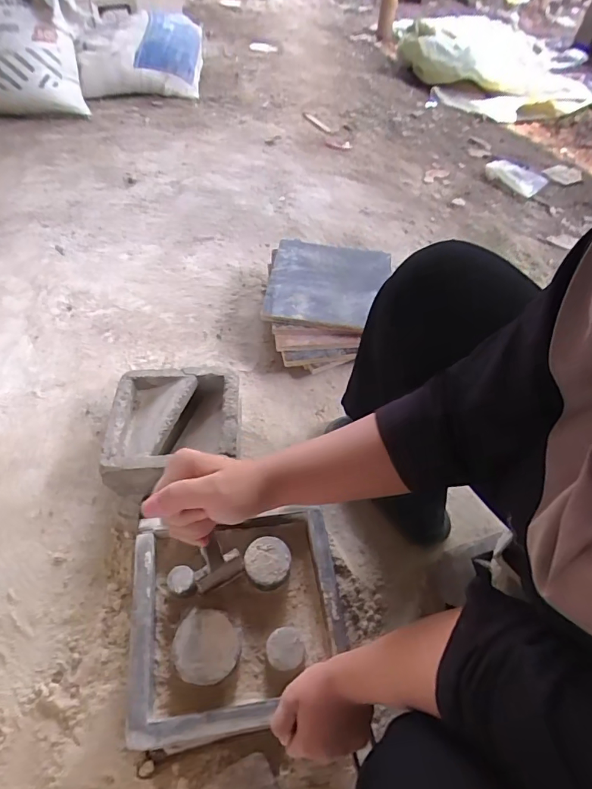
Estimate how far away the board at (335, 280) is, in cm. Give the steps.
Edges: (272, 258), (390, 275)
Real size ≈ 25.3 cm
Size in the image = √((390 − 272)² + (275 − 258)²) = 119 px
Focal length ≈ 440 px
Depth = focal length × real size ÷ size in the image = 440 × 25.3 ÷ 119 = 93.5 cm
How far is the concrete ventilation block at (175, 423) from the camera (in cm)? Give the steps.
Edges: (104, 433), (240, 432)
Real size ≈ 22.9 cm
Size in the image = √((240 − 104)² + (433 − 432)²) = 136 px
Depth = focal length × real size ÷ size in the image = 440 × 22.9 ÷ 136 = 74.1 cm
